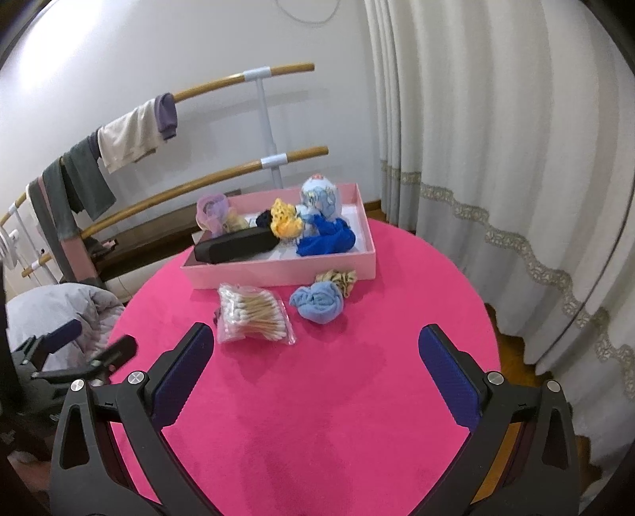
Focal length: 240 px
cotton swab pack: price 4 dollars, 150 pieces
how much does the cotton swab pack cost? the cotton swab pack costs 4 dollars.
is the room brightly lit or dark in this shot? brightly lit
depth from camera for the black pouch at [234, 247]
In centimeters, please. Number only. 35.4
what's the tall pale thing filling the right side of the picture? a curtain
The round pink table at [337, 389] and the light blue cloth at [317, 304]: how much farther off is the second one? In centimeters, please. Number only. 5.3
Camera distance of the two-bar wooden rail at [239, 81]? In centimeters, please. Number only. 89.7
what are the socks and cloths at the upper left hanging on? a rack with wooden bars
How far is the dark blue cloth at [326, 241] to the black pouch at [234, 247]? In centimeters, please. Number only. 13.6
